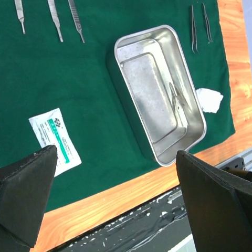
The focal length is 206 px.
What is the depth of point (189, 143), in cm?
42.3
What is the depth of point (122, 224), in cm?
37.0
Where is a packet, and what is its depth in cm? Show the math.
Location: (54, 137)
Endpoints: (43, 113), (69, 169)
Apparent span = √((69 − 43)² + (169 − 113)²) = 62 px
Real span ≈ 9.3 cm
Distance = focal length × real span / apparent span = 206 × 9.3 / 62 = 30.9 cm
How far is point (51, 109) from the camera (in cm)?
30.7
